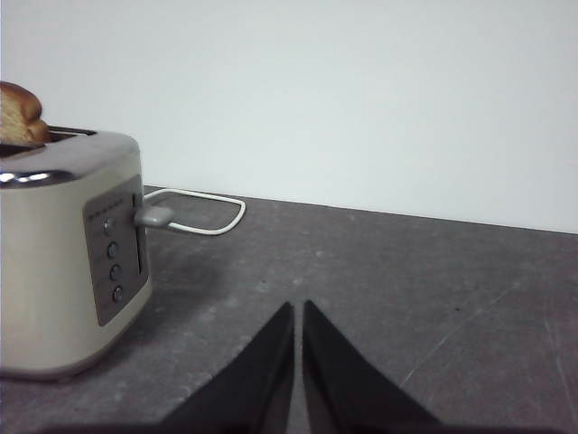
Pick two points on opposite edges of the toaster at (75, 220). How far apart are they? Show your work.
Actual size ~ 21.2 cm
Endpoints: (75, 128), (75, 372)
Size in pixels = 372 - 128 = 244 px
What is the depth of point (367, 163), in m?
0.726
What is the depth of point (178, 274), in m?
0.506
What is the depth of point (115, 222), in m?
0.333
